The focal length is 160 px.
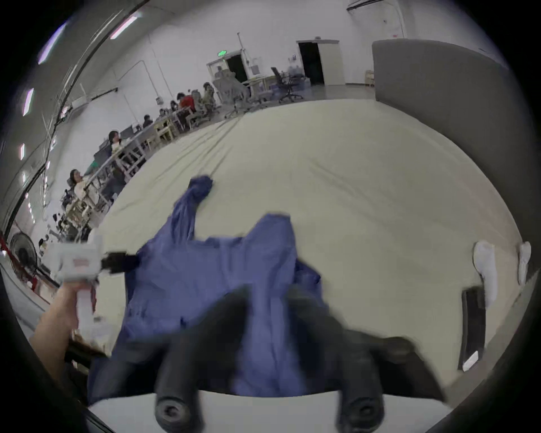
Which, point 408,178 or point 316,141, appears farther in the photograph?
point 316,141

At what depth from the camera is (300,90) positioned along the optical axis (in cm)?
429.9

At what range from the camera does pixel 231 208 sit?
0.374m

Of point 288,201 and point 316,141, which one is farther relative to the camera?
point 316,141

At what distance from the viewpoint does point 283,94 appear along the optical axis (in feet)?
11.024

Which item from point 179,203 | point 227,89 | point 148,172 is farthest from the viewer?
point 227,89

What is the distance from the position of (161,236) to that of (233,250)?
0.805 feet

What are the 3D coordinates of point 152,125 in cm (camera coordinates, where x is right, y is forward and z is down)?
(-148.0, 143.6, -114.8)

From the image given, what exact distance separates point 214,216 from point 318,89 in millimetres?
6105

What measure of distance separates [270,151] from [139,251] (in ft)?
1.703

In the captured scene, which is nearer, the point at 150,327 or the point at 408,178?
the point at 150,327

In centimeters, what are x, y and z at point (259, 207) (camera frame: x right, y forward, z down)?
(-2.5, 35.4, -2.2)

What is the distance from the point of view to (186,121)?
3801 mm

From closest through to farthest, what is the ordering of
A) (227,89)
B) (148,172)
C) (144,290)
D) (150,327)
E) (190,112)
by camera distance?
(150,327) < (144,290) < (148,172) < (227,89) < (190,112)

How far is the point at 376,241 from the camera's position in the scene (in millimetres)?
236

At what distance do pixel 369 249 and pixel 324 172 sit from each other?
226mm

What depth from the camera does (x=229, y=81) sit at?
8.291 feet

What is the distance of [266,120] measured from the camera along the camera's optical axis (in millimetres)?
784

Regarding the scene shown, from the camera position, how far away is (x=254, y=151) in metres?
0.542

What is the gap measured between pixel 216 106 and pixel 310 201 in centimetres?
614.7

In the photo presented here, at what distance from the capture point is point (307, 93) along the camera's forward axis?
3.828 meters

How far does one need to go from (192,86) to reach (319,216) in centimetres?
766.4

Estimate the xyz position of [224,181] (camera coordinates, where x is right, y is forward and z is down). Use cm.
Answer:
(-13.7, 46.0, -10.6)
